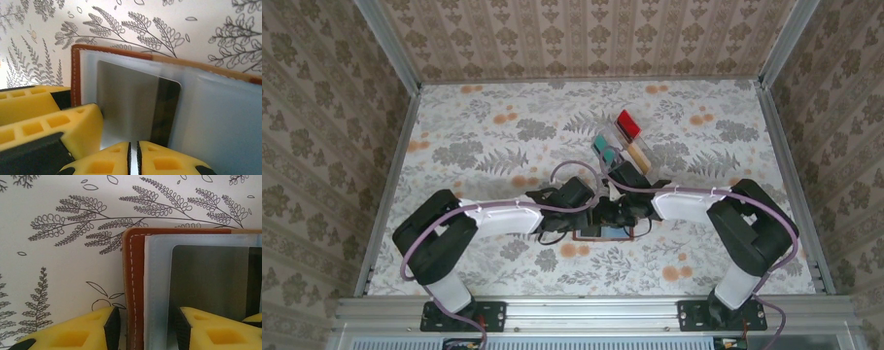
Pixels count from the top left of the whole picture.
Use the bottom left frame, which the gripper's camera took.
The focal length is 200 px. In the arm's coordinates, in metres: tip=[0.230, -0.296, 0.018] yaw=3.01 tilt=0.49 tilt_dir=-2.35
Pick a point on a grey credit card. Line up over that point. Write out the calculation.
Grey credit card: pixel (210, 274)
Where the gripper would land: (148, 316)
Offset right in the image ≈ 0.030 m
Offset up in the image ≈ 0.018 m
Image right, in the arm's axes = (cos(yaw), sin(yaw)) = (cos(3.01), sin(3.01)) = (-0.991, 0.131)
Image up, in the arm's axes = (-sin(yaw), cos(yaw)) = (-0.131, -0.991)
Move = offset right × image right + offset up × image up = 0.030 × (-0.991, 0.131) + 0.018 × (-0.131, -0.991) = (-0.032, -0.014) m
Target = tip + move = (0.230, -0.296) + (-0.032, -0.014) = (0.198, -0.310) m
Length of the move = √((-0.032)² + (-0.014)²) = 0.035 m
Lined up to begin with (within 0.02 m)? 0.035 ≥ 0.02, so no
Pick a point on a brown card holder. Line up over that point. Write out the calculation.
Brown card holder: pixel (133, 274)
Where the gripper would land: (148, 316)
Offset right in the image ≈ -0.008 m
Offset up in the image ≈ 0.021 m
Image right, in the arm's axes = (cos(yaw), sin(yaw)) = (cos(3.01), sin(3.01)) = (-0.991, 0.131)
Image up, in the arm's axes = (-sin(yaw), cos(yaw)) = (-0.131, -0.991)
Move = offset right × image right + offset up × image up = -0.008 × (-0.991, 0.131) + 0.021 × (-0.131, -0.991) = (0.005, -0.022) m
Target = tip + move = (0.230, -0.296) + (0.005, -0.022) = (0.235, -0.318) m
Length of the move = √(0.005² + (-0.022)²) = 0.023 m
Lined up to begin with (within 0.02 m)? 0.023 ≥ 0.02, so no
